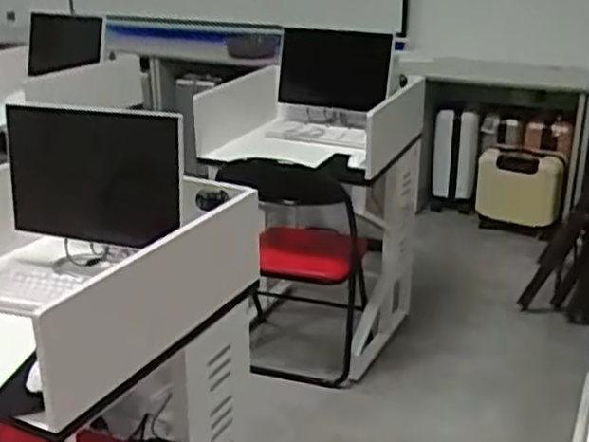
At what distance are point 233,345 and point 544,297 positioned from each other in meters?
1.22

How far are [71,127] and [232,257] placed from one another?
0.34 metres

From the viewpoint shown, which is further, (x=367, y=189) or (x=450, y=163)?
(x=450, y=163)

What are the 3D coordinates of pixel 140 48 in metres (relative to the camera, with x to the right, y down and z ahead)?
(-0.370, -0.415, 1.780)

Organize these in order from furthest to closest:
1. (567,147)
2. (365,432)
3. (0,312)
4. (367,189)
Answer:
(567,147) → (365,432) → (367,189) → (0,312)

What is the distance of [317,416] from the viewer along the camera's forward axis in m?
1.94

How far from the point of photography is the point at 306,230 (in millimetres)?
1872

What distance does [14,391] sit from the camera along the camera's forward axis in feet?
3.35

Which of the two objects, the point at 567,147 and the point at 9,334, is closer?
the point at 9,334

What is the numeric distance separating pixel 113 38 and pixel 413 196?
2.905 feet

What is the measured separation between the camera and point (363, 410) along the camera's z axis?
1.94m

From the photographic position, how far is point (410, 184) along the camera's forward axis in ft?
6.45

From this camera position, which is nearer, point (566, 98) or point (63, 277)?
point (63, 277)

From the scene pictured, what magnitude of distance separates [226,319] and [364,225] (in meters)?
0.59

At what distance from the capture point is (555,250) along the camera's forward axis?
2.15 m

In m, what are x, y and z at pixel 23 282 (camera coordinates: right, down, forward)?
(-0.454, 0.102, 1.239)

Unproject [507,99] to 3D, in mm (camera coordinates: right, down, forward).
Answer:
(566, -323, 1949)

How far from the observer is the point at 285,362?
2010 millimetres

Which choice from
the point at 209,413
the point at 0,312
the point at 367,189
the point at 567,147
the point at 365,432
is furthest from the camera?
the point at 567,147

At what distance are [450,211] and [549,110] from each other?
23.10 inches

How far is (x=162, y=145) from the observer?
3.745ft

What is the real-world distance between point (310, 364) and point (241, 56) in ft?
2.78

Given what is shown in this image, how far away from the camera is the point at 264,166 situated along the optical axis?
5.192ft
